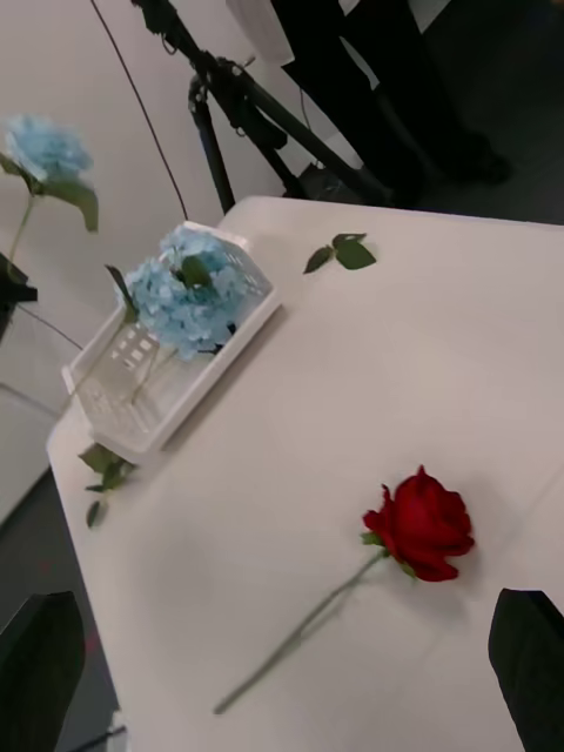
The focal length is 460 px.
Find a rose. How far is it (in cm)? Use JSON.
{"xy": [424, 528], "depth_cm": 36.1}
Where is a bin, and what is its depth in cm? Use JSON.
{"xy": [116, 411], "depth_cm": 79.9}
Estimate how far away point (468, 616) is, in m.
0.360
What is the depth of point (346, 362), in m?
0.587
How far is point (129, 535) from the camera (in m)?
0.666
